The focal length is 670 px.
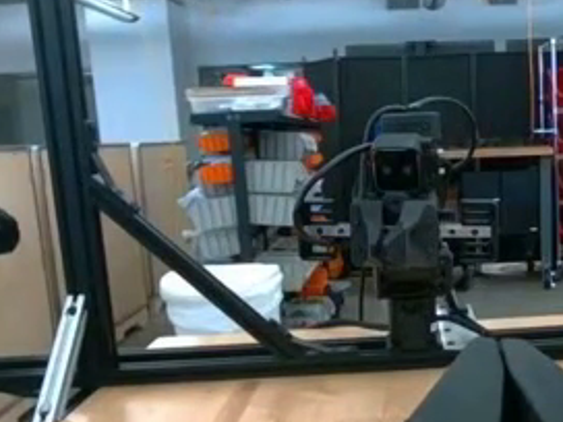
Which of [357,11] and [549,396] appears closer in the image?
[549,396]

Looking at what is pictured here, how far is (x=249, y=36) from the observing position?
17.080ft

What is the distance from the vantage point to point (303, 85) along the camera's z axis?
10.887 ft

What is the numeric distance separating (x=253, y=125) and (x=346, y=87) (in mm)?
1742

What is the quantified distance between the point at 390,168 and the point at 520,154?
3.825 meters

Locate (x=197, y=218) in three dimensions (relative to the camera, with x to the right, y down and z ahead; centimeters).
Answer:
(-32.6, 3.3, 288.8)

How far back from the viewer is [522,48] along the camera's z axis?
4.382 meters

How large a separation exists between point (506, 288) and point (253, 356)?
11.679ft

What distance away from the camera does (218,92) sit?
2870 millimetres

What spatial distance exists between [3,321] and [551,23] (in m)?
3.985

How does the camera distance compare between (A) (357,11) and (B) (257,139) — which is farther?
(A) (357,11)

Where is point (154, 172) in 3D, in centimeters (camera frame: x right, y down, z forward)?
(-70.8, -21.6, 415.1)

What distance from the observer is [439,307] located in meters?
0.797

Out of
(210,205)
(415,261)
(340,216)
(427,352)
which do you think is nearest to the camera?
(415,261)

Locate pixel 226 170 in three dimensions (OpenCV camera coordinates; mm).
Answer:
(-207, -162, 2857)

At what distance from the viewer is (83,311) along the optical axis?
2.580ft

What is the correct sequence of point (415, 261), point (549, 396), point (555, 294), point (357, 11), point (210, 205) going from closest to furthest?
point (549, 396)
point (415, 261)
point (210, 205)
point (555, 294)
point (357, 11)

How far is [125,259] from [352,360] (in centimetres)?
325.3

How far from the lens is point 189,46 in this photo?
208.78 inches

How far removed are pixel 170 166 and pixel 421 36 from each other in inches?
82.06

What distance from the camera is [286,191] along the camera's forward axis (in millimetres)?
2883

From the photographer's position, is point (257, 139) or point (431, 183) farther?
point (257, 139)

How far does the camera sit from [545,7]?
471.7 centimetres
